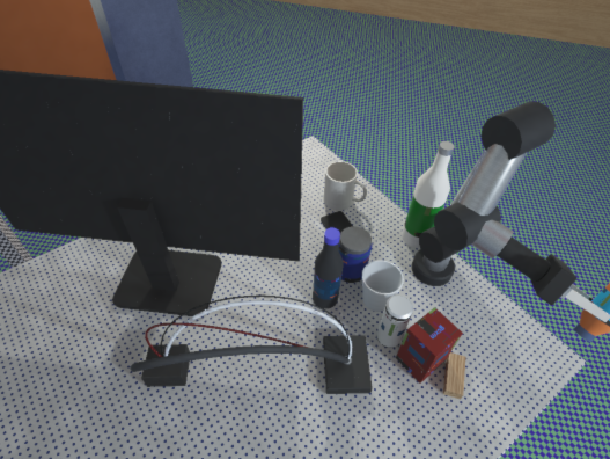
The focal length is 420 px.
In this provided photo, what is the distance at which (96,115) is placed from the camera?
66.3 centimetres

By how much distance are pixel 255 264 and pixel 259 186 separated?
1.174 ft

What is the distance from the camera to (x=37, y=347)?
0.900 meters

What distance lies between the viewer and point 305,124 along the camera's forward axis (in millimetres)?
2633

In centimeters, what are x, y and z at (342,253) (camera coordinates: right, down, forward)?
(8.3, 5.3, 95.2)

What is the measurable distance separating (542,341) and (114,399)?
2.963 feet

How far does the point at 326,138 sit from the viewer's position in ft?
8.356

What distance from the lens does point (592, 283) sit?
1.900m

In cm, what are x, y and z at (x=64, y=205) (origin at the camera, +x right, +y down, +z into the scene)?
(-47.4, -4.7, 84.1)

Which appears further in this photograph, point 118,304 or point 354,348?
point 118,304

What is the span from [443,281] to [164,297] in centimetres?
64.9

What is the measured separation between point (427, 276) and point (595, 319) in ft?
1.220

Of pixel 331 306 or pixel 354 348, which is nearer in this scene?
pixel 354 348

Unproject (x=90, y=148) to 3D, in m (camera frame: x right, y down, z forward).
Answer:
(-0.361, -0.136, 0.718)

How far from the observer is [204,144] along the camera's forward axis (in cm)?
68.0

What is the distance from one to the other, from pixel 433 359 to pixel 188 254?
0.618m

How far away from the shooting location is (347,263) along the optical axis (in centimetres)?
96.3

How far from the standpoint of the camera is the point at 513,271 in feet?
6.340

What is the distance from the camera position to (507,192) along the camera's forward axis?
2274mm

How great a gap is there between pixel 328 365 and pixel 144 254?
0.442 metres
